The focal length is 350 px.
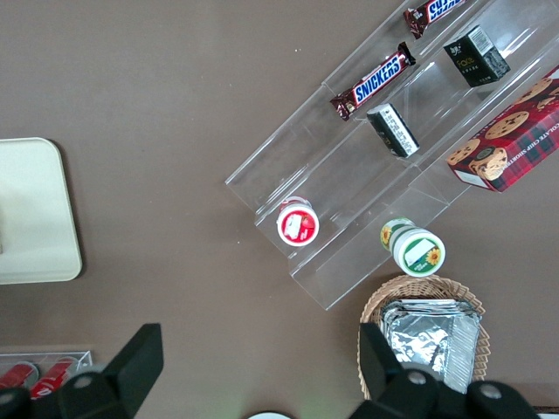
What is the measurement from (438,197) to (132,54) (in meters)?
0.520

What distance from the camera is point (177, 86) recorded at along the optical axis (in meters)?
0.562

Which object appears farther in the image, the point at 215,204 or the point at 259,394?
the point at 259,394

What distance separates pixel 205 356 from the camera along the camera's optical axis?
0.677m

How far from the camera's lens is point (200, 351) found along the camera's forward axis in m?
0.674

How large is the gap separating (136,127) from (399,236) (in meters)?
0.449

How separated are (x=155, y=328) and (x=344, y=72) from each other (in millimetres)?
514

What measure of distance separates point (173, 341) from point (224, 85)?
48.2 cm

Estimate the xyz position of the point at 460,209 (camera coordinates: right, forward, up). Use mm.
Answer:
(310, 615, -5)

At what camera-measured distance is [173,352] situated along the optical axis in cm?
67.3

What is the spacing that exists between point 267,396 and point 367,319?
0.262m

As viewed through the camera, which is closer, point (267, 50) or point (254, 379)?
point (267, 50)

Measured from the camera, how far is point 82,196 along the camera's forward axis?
604 mm

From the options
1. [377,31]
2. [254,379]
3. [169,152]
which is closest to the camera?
[377,31]

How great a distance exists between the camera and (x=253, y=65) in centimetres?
55.6

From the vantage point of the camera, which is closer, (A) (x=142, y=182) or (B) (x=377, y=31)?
(B) (x=377, y=31)

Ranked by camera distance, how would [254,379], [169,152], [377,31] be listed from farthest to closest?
[254,379] > [169,152] > [377,31]

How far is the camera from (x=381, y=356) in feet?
0.372

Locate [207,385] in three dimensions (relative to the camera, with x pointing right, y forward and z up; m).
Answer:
(-0.154, 0.691, -0.355)

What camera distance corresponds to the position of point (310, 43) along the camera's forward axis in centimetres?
55.0

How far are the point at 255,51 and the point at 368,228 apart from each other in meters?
0.332

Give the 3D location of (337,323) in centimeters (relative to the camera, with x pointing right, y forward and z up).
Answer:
(10.1, 66.4, -22.3)

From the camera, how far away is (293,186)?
59.5 centimetres
